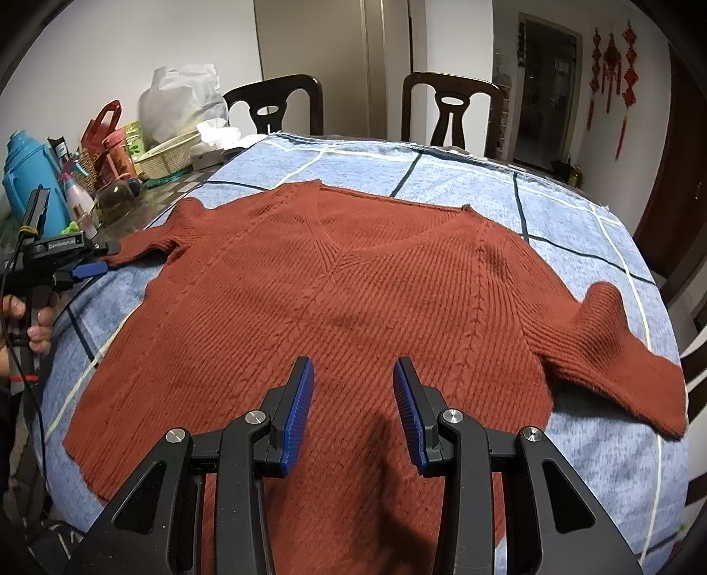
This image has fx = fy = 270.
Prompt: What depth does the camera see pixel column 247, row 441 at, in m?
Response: approximately 0.067 metres

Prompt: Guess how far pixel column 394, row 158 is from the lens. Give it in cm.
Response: approximately 39.2 centimetres

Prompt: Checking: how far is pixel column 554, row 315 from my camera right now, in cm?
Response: approximately 16.2 centimetres

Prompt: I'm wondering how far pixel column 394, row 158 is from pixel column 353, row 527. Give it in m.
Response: approximately 0.450 metres

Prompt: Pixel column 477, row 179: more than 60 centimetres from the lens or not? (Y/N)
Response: N

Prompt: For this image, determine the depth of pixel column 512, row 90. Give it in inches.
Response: approximately 74.4 inches

